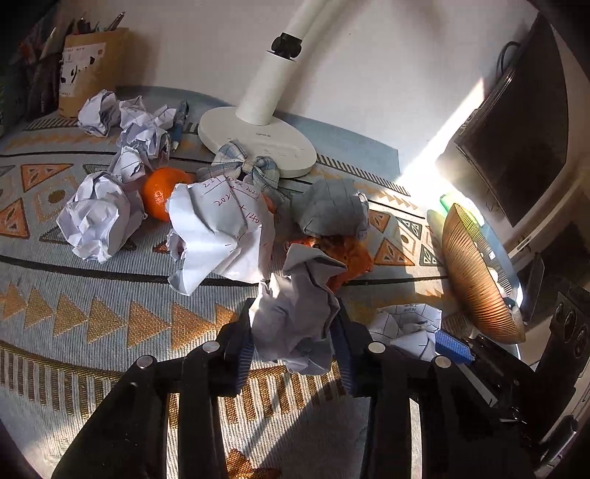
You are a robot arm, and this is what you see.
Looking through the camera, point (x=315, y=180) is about 0.272 m away.
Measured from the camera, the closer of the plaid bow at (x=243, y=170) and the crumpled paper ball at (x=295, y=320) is the crumpled paper ball.
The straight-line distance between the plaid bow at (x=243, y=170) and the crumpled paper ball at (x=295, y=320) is 0.148 m.
